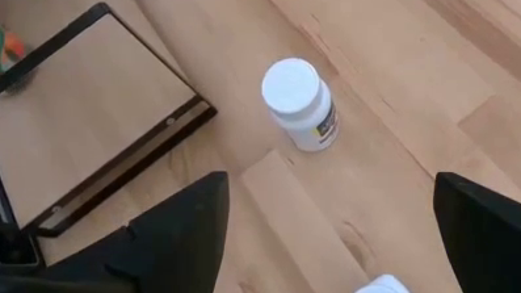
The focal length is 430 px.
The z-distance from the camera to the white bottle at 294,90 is 12.2 inches.
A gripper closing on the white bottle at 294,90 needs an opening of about 1.9 inches.
